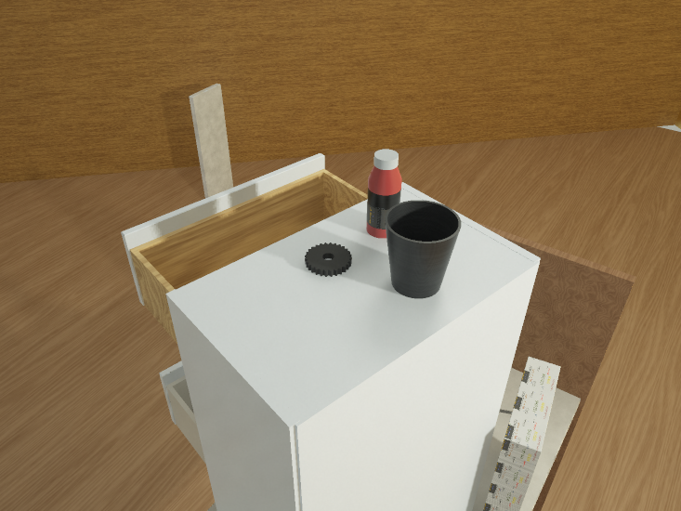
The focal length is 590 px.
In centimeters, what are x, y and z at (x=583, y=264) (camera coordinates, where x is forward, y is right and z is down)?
(115.6, 47.2, 1.8)

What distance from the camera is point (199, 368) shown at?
2.333ft

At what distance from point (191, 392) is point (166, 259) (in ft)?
0.663

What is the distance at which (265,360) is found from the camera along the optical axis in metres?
0.613

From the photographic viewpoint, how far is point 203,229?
0.888 meters

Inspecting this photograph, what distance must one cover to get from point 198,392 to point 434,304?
0.327 metres

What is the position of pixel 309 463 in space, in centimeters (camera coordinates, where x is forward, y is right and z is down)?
(59.9, -3.1, 21.1)

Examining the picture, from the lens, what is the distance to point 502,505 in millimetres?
1020

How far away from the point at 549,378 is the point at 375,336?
50.7cm

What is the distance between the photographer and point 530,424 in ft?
3.089

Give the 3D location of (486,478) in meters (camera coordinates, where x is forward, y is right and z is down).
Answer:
(1.174, 0.288, 0.443)

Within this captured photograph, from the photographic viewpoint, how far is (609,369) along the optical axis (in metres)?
2.645

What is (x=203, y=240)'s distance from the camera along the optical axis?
35.32 inches

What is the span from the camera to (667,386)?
2568mm

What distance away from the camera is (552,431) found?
4.142 ft

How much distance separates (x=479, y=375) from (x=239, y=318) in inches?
13.51
